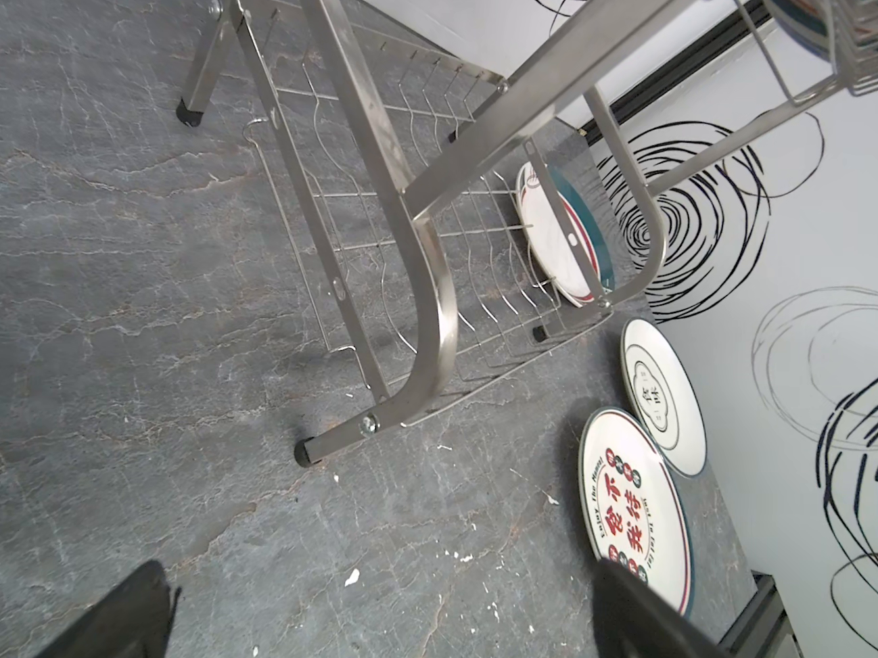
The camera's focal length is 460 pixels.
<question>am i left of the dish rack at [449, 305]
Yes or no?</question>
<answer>yes</answer>
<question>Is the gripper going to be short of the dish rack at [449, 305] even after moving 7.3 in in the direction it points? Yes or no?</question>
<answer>no</answer>
